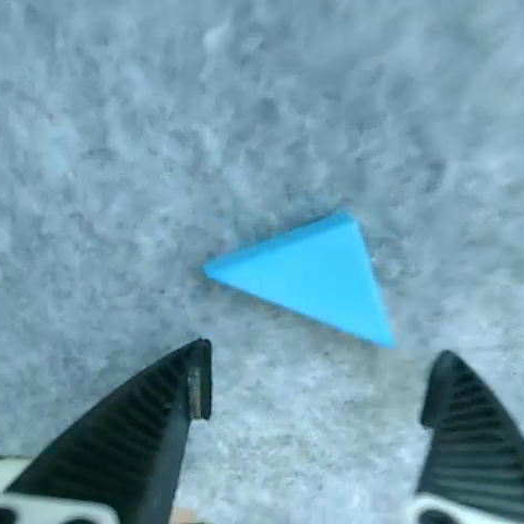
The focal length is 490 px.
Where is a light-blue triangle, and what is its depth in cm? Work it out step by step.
Position in the image: (312, 270)
Opposite edges: (297, 311), (335, 213)
Size in the image = √((335 − 297)² + (311 − 213)²) = 105 px
Physical size ≈ 2.3 cm
Depth = focal length × physical size / size in the image = 490 × 2.3 / 105 = 10.7 cm
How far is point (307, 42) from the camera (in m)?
0.098
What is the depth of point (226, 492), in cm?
14.7
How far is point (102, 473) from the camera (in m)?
0.082
